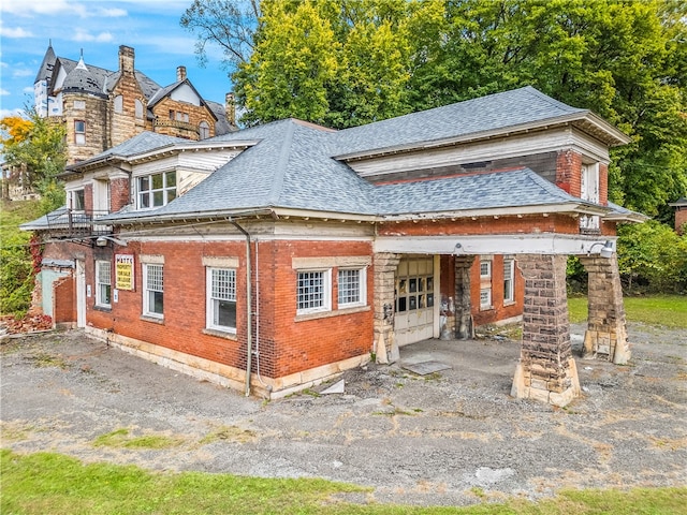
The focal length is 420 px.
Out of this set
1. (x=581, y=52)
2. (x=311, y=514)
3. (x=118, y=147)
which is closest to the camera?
(x=311, y=514)

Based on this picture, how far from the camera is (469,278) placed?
52.9ft

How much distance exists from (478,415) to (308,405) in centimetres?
366

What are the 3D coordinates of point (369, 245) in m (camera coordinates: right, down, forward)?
(0.77, -0.36, 12.30)

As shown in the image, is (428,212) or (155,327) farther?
(155,327)

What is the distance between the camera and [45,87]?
51062mm

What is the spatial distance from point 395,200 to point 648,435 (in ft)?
25.6

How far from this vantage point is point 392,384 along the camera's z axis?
10734 mm

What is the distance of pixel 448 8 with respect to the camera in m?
29.5

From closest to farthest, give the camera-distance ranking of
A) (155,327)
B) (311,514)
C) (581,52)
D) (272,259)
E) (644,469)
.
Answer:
(311,514) → (644,469) → (272,259) → (155,327) → (581,52)

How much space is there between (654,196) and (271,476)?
30.2 metres

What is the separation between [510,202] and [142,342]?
468 inches

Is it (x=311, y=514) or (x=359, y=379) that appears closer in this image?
(x=311, y=514)

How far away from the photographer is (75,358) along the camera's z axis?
44.8 feet

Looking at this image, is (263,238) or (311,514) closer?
(311,514)

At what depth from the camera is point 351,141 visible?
15500 mm

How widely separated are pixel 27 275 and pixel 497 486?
25.1 m

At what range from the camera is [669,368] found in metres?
12.3

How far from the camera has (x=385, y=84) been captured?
28016 millimetres

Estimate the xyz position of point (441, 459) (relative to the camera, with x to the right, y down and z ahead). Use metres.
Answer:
(1.63, 3.37, 7.02)

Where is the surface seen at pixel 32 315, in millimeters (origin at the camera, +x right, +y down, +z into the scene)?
(-14530, 2735, 19734)

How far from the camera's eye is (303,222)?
406 inches

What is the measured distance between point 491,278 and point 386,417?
37.8ft
